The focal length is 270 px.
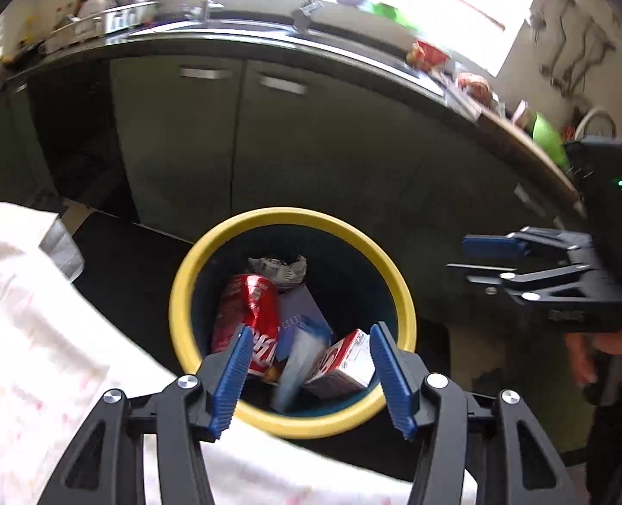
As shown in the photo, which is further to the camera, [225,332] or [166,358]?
[166,358]

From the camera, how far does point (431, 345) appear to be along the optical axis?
0.974 metres

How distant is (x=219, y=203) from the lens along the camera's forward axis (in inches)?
29.03

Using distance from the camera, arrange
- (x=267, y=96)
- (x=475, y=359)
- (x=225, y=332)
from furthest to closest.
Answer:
(x=475, y=359)
(x=267, y=96)
(x=225, y=332)

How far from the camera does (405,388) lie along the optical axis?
0.074 metres

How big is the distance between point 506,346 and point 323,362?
1.352 metres

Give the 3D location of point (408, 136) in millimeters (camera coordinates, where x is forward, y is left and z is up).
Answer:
(474, -197, 236)

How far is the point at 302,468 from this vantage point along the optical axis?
12.3 centimetres

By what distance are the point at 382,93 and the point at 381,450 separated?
38.37 inches

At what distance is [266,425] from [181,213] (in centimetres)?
80.2

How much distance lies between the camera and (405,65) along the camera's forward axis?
0.652 m

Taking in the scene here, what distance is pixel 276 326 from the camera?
289 millimetres

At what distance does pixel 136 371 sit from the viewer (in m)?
0.131

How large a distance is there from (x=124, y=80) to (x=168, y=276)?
2.213 feet

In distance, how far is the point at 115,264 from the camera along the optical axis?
0.823 meters

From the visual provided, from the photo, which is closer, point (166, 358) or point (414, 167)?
point (414, 167)

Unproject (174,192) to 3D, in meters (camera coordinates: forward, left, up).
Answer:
(0.738, 0.425, 0.191)

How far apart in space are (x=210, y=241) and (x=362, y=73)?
15.62 inches

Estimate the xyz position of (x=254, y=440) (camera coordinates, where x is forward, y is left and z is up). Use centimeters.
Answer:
(13.1, 3.4, -11.5)

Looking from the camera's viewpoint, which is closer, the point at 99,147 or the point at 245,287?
the point at 245,287

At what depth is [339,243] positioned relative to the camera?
1.036 ft

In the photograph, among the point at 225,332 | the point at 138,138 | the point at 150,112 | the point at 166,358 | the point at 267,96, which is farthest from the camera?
the point at 166,358

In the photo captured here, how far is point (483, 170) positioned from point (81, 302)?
688mm
